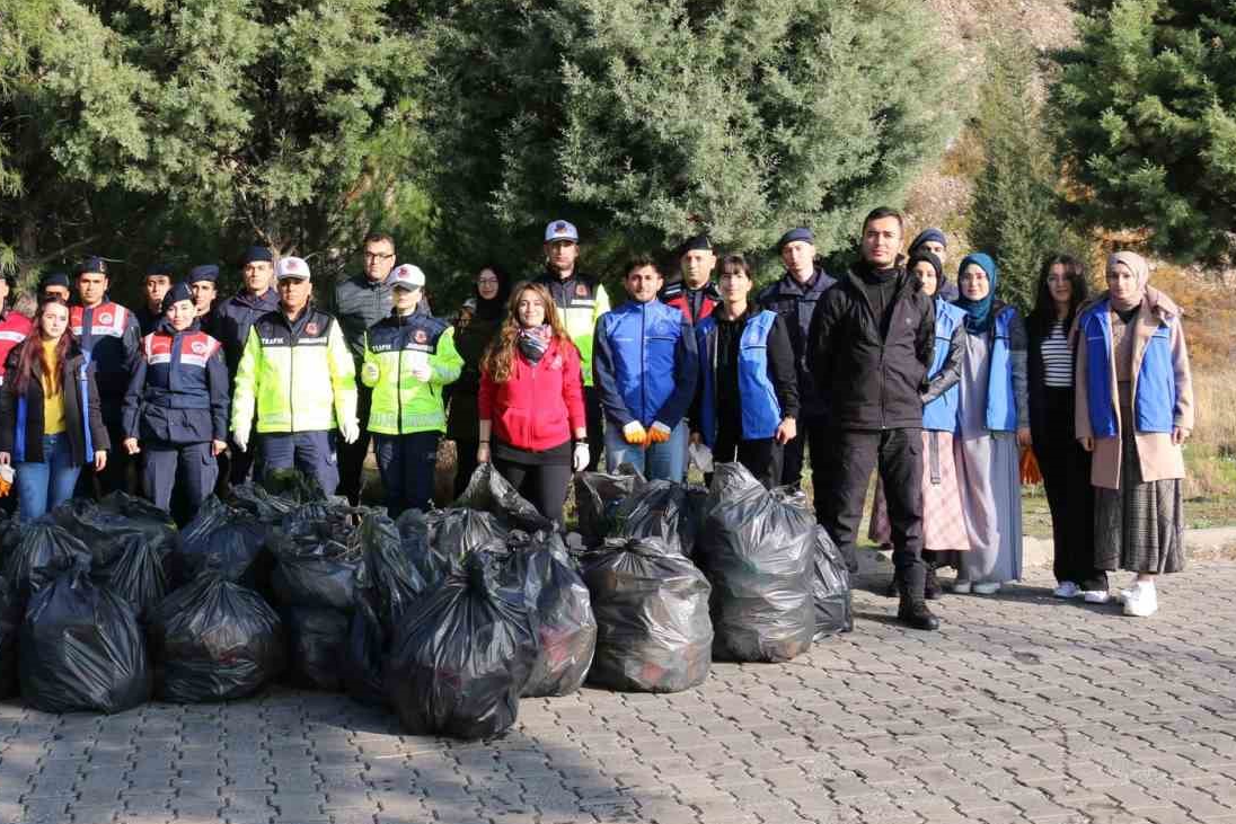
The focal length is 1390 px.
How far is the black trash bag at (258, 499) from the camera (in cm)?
729.3
